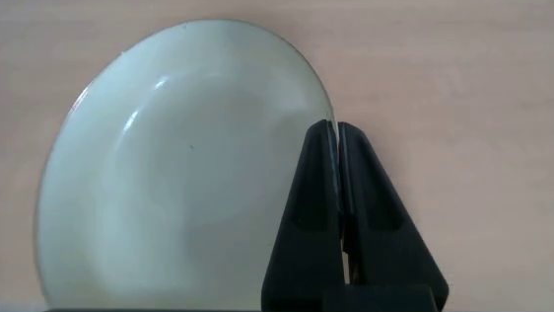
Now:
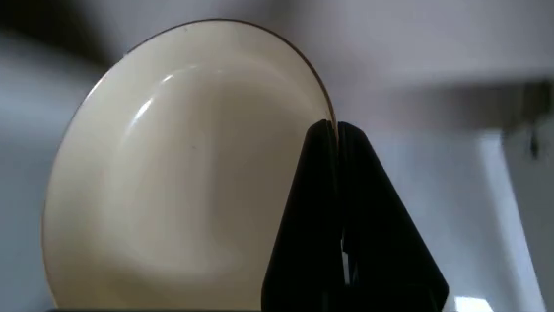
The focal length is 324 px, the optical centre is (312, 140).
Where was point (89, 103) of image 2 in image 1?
moved
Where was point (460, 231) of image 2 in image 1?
out of view
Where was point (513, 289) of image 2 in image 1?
out of view
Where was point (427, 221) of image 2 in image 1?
out of view
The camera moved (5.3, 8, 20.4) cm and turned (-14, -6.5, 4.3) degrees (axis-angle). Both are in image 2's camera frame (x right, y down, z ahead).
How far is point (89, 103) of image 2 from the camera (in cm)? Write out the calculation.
Same point in image 1: it moved, so can't triangulate
Estimated depth ~ 17.8 cm
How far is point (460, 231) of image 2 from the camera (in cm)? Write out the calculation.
Same point in image 1: out of view, so can't triangulate
Estimated depth ~ 60.5 cm
